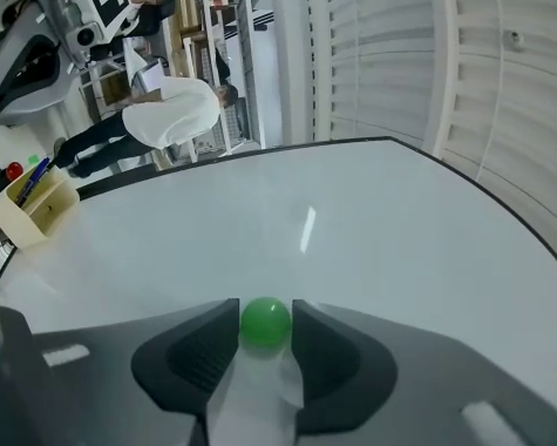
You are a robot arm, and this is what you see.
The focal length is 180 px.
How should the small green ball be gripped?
Gently, from both sides
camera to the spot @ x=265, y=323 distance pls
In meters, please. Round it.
0.10 m
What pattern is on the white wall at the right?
It has parallel ridges or slats running along it.
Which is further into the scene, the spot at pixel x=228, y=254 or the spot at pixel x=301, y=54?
The spot at pixel x=301, y=54
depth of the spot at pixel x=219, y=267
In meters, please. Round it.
0.14 m
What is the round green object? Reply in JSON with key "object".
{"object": "ball"}
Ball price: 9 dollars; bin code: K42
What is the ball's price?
9 dollars
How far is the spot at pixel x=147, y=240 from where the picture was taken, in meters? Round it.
0.17 m
